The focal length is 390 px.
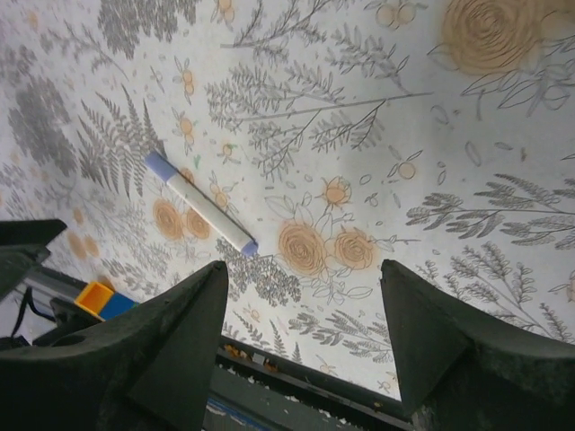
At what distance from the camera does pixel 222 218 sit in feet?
0.99

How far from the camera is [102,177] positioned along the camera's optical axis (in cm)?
39.8

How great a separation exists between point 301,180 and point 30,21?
0.32 metres

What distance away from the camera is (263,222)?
285 millimetres

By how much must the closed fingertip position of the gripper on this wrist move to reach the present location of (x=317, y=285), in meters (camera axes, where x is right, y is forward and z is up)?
(0.015, 0.126, -0.029)

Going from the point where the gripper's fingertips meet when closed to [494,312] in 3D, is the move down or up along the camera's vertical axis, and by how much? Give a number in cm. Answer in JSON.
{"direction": "down", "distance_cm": 3.3}

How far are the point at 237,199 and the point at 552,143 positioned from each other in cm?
20.1

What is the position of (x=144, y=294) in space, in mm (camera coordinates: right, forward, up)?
(-159, 438, -89)

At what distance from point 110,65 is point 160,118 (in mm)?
66

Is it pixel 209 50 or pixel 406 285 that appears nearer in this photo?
pixel 406 285

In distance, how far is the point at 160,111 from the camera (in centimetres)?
30.9

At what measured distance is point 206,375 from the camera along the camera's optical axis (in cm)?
11.9

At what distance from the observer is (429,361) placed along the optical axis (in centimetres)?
8.8

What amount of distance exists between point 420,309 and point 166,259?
325 millimetres

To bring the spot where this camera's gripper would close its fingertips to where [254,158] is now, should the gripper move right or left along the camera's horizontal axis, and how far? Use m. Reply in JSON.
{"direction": "left", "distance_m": 0.028}

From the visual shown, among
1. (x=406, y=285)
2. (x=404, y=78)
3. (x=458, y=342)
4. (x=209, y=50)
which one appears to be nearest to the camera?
(x=458, y=342)

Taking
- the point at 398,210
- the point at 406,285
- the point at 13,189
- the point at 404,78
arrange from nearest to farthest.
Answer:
the point at 406,285, the point at 404,78, the point at 398,210, the point at 13,189

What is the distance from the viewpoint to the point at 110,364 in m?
0.06

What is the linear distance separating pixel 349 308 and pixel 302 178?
0.10 metres

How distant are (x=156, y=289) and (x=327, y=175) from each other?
10.34 inches

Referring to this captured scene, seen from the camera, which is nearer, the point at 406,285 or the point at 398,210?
the point at 406,285

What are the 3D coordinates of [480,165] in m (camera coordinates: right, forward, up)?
(0.093, 0.183, 0.024)

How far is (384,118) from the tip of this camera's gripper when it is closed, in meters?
0.10

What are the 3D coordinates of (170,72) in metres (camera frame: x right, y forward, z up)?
(-0.085, 0.287, 0.104)

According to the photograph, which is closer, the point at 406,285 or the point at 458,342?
the point at 458,342

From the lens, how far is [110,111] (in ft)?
1.15

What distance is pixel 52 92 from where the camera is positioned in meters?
0.40
